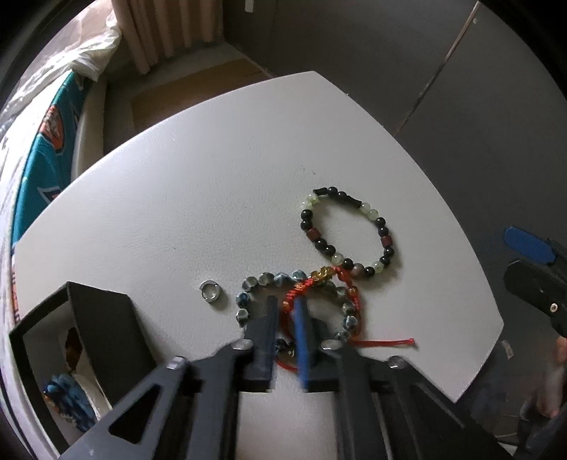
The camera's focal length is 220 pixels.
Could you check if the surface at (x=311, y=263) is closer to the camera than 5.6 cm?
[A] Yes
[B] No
B
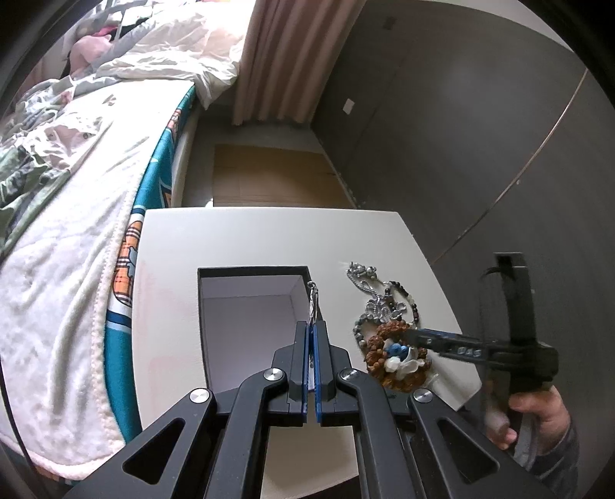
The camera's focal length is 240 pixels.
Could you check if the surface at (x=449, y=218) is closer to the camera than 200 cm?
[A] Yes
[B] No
A
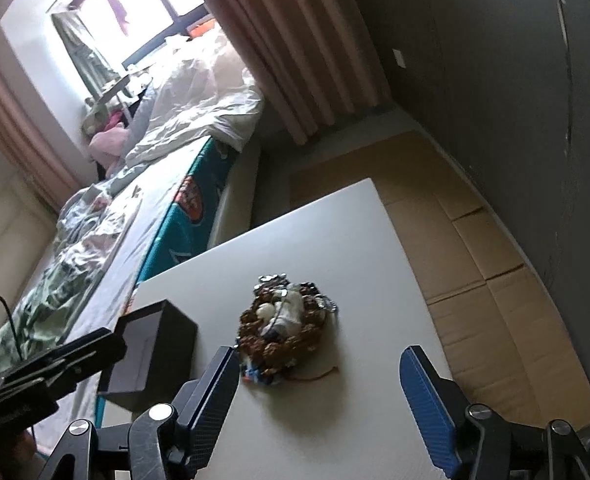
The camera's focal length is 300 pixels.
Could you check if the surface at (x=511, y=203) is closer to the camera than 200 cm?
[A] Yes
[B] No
A
